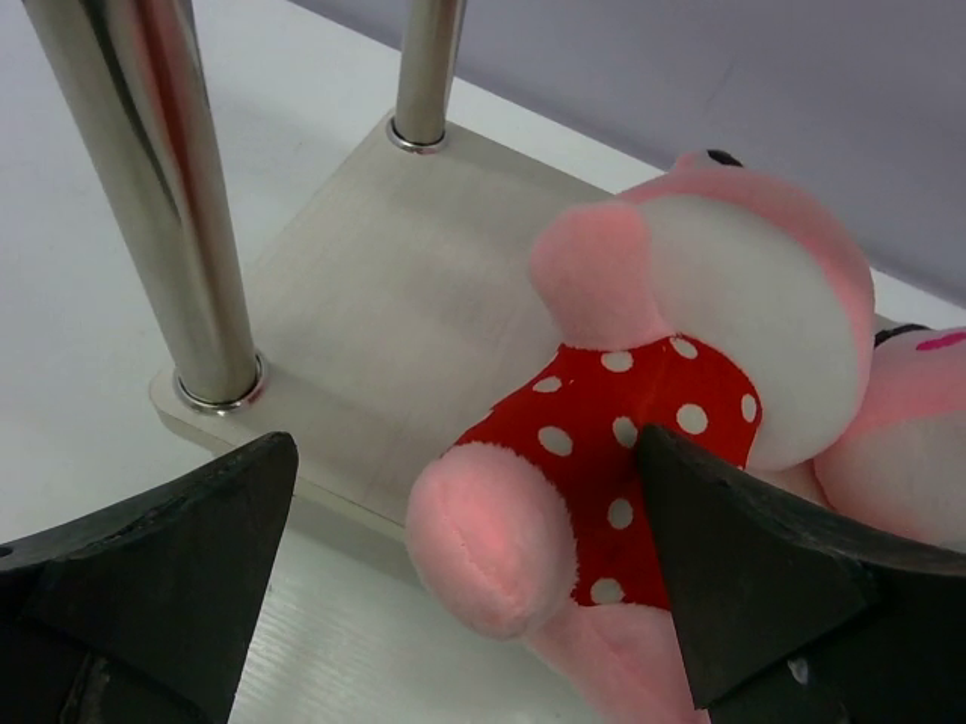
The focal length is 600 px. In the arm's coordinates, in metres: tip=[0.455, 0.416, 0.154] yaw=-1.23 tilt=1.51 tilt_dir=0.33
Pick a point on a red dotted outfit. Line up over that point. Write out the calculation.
Red dotted outfit: pixel (575, 421)
Spot straight below the gripper: (465, 443)
Gap right in the image: about 0.025 m
Gap up in the image: about 0.002 m
Image right, in the arm's axes = (cos(yaw), sin(yaw)) = (cos(-1.23), sin(-1.23)) = (0.334, -0.942)
Image up, in the arm's axes = (-sin(yaw), cos(yaw)) = (0.942, 0.334)
Move = gap right * image right + gap up * image up = 0.025 * (0.334, -0.942) + 0.002 * (0.942, 0.334) = (0.010, -0.023) m
Goal = tip + move = (0.455, 0.416) + (0.010, -0.023) = (0.465, 0.393) m
Length of the move = sqrt(0.010^2 + (-0.023)^2) = 0.025 m
Lined up before the move (within 0.02 m)? 0.025 >= 0.02, so no
